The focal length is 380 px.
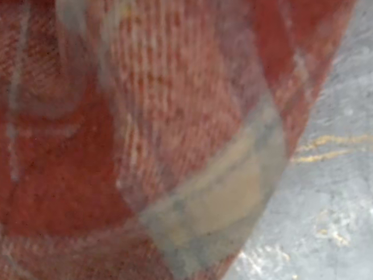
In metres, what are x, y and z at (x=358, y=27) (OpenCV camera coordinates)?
(0.050, -0.030, 0.138)

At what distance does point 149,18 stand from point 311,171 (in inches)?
3.29

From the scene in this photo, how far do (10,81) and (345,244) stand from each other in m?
0.123

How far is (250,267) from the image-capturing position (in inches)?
5.57

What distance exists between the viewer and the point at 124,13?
82 mm

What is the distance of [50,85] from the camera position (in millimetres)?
108

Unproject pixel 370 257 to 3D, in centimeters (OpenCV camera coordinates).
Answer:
(6.3, 4.0, 14.5)

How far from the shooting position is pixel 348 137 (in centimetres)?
14.1

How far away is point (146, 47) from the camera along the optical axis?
0.270ft

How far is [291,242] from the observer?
0.142 metres

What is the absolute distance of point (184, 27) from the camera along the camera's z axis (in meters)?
0.083

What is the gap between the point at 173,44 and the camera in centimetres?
8.3

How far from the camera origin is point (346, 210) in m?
0.143

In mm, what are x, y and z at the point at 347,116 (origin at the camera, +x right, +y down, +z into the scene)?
(50, -6, 140)
